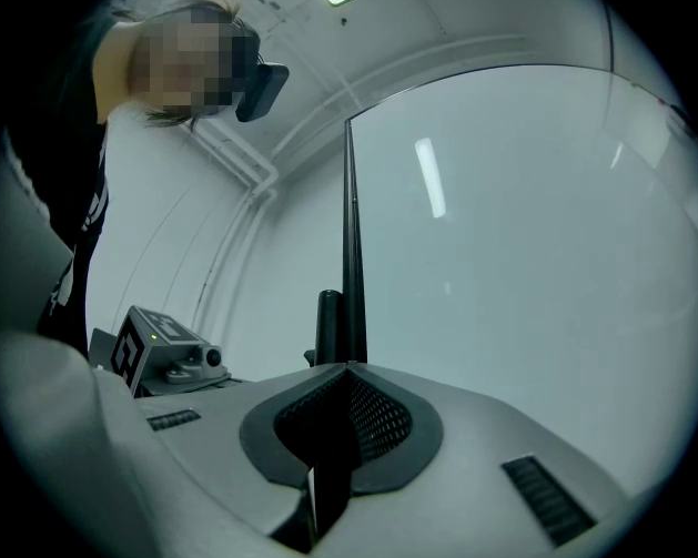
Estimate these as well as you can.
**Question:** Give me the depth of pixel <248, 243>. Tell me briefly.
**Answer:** Around 4.4 feet.

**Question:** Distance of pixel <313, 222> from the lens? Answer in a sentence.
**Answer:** It's about 4.1 feet away.

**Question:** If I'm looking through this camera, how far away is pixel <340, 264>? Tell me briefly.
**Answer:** Roughly 3.0 feet.

